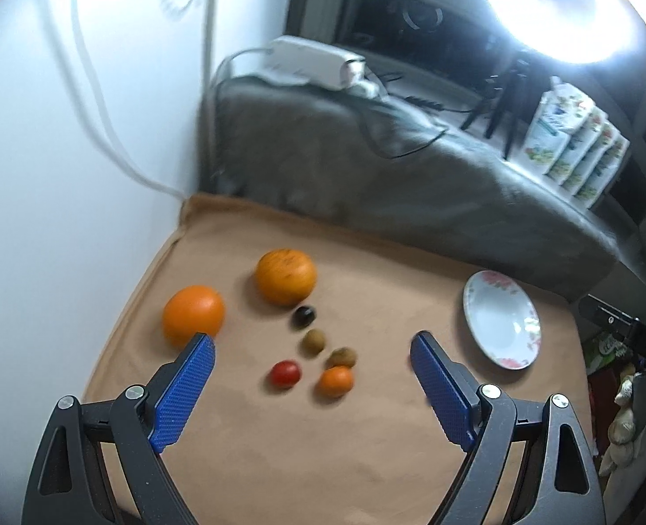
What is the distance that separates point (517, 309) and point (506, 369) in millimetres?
109

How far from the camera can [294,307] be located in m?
0.34

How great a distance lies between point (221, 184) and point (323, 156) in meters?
0.16

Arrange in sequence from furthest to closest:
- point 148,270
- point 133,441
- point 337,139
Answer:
1. point 148,270
2. point 337,139
3. point 133,441

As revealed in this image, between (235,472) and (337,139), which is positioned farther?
(337,139)

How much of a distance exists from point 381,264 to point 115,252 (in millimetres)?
369

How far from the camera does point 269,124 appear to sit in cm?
29.5

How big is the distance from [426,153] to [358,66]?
13.5 cm

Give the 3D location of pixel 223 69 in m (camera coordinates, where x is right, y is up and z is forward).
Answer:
(-0.130, 0.259, 0.279)

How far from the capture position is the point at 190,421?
232mm

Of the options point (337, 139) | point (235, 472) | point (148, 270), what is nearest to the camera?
point (235, 472)

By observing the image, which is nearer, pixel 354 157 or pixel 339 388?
pixel 339 388

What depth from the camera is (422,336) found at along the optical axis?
0.10m

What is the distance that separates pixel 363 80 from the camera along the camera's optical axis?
0.29m

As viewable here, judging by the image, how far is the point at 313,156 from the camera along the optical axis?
312mm

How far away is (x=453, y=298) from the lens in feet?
1.30

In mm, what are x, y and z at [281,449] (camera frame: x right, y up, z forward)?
(-42, -199, 236)

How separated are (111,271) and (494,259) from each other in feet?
1.79

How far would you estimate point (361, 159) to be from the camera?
0.30 m

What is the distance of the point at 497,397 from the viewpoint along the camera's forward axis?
0.06 m

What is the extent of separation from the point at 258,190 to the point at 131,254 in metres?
0.20

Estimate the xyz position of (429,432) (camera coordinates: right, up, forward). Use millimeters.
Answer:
(134, -211, 270)

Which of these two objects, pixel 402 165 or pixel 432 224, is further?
pixel 432 224
